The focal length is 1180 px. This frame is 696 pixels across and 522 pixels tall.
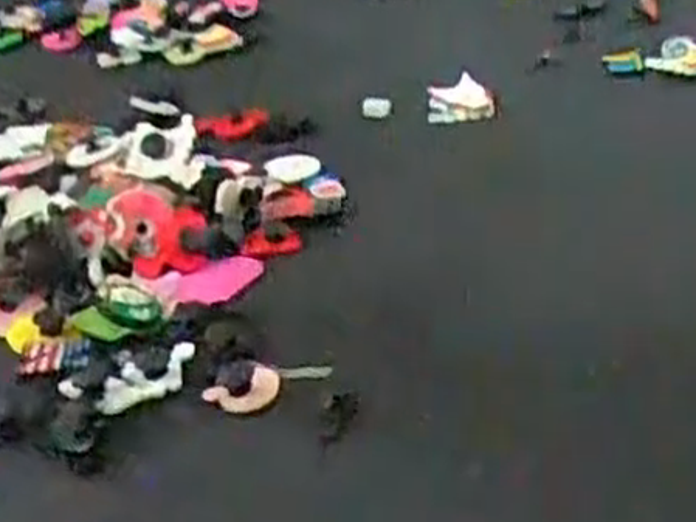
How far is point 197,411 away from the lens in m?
0.366

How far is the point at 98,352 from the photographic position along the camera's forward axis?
1.270 feet

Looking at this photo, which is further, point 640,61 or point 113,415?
point 640,61

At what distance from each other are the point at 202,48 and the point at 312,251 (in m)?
0.264

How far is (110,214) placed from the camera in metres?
0.454

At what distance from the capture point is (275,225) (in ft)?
1.508

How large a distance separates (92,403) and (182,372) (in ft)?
0.105

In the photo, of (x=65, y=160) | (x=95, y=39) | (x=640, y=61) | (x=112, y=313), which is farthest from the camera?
(x=95, y=39)

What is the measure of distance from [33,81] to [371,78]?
0.245 m

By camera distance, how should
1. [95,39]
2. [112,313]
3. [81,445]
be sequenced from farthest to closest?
1. [95,39]
2. [112,313]
3. [81,445]

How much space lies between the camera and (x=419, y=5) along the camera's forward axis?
79.6 centimetres

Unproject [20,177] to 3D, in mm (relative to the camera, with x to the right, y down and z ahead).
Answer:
(-142, -36, 520)

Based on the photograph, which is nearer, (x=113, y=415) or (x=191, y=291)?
(x=113, y=415)

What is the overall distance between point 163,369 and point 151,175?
0.160 metres

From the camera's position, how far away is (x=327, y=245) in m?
0.466

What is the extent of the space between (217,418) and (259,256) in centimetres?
10.2

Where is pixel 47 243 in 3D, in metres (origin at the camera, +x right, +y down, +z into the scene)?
(-0.112, -0.006, 0.445)

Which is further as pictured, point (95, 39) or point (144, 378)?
point (95, 39)

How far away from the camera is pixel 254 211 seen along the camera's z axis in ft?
1.508

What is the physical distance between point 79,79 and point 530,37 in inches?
11.68

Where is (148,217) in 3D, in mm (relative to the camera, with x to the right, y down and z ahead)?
(-76, -17, 456)

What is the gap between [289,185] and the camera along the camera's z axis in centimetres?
50.8

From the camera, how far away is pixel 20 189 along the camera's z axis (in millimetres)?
519
